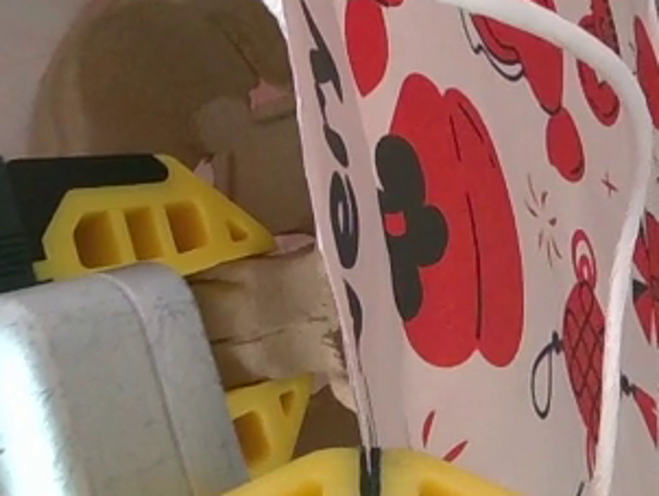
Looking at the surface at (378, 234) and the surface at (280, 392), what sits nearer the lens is the surface at (378, 234).
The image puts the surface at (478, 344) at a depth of 123 mm.
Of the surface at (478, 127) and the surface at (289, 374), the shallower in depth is the surface at (478, 127).
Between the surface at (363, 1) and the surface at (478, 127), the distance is 33 mm.
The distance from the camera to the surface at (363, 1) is 110 mm.
